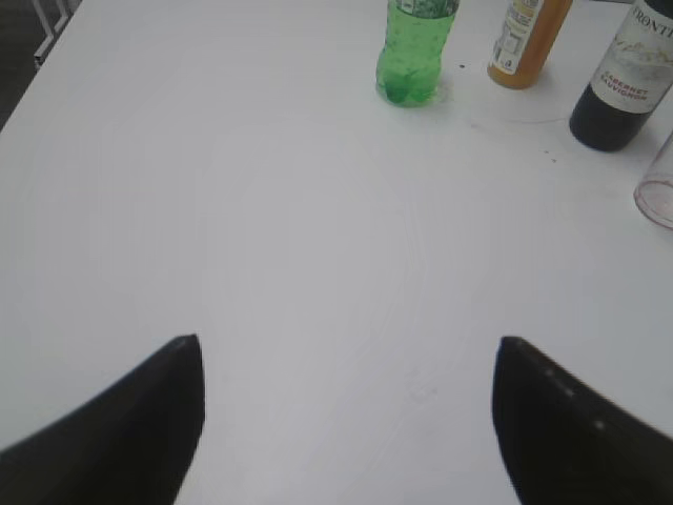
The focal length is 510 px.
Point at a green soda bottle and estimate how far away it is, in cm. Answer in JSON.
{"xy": [419, 23], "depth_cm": 40.9}
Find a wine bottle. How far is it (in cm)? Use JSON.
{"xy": [632, 79], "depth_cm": 38.8}
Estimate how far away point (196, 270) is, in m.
0.348
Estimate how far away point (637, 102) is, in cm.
40.1
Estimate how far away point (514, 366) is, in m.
0.105
